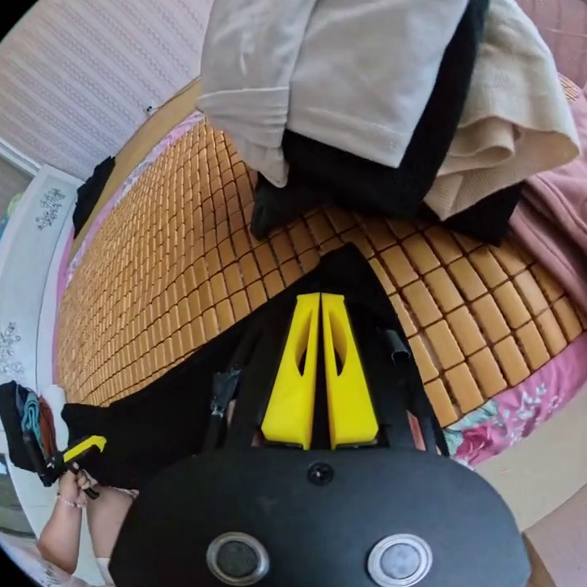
[request] Give the pixel coordinates of the bamboo mat.
[reply] (175, 280)
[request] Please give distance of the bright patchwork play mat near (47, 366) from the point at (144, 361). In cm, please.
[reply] This image doesn't seem to have a bright patchwork play mat in it.
